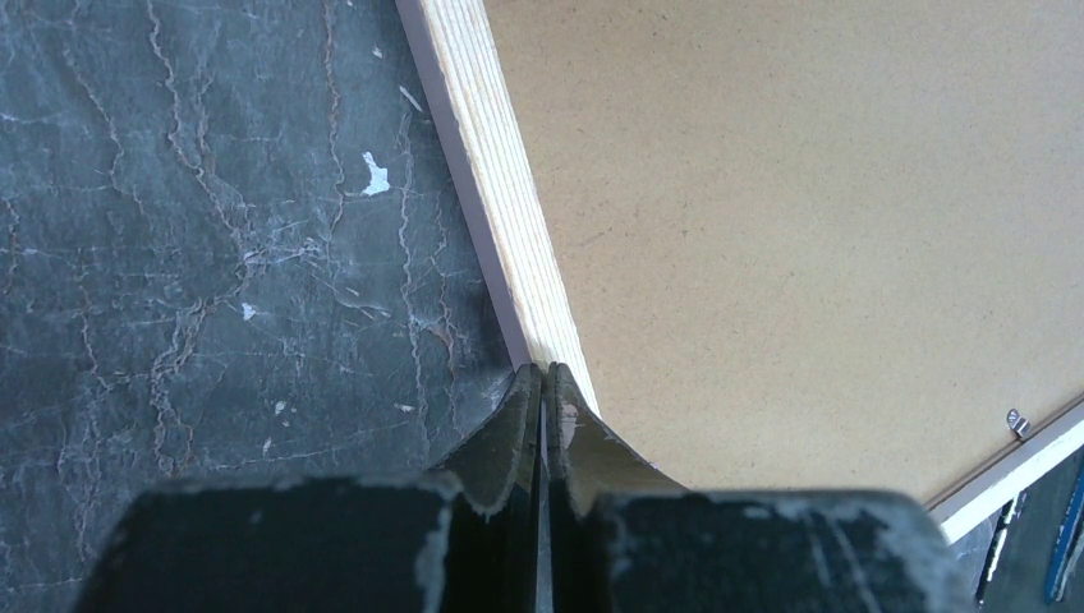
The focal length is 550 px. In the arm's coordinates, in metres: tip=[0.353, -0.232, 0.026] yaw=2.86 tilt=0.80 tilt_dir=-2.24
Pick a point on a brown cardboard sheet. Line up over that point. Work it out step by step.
Brown cardboard sheet: at (807, 158)
Spot straight below the gripper: (522, 362)
Error right in the image ≈ 0.106 m
Error up in the image ≈ 0.063 m
Image right, in the arm's axes = (cos(yaw), sin(yaw)) = (cos(2.86), sin(2.86)) = (-0.961, 0.278)
Image up, in the arm's axes = (-sin(yaw), cos(yaw)) = (-0.278, -0.961)
Move = error right · image right + error up · image up = 0.106 · (-0.961, 0.278) + 0.063 · (-0.278, -0.961) = (-0.119, -0.031) m
New position = tip + move = (0.353, -0.232) + (-0.119, -0.031) = (0.234, -0.263) m
Distance to move = √((-0.119)² + (-0.031)²) = 0.123 m
Lined up already (within 0.02 m)? 0.123 ≥ 0.02, so no
